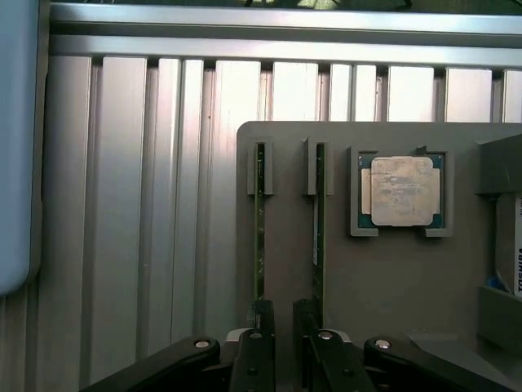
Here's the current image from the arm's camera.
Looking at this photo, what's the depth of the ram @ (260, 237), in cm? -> 20.6
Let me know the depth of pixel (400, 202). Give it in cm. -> 19.9
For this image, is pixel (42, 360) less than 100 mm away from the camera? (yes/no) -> No
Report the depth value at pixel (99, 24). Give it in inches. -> 8.8
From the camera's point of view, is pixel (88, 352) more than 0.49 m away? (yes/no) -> No
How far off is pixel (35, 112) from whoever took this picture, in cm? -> 19.8
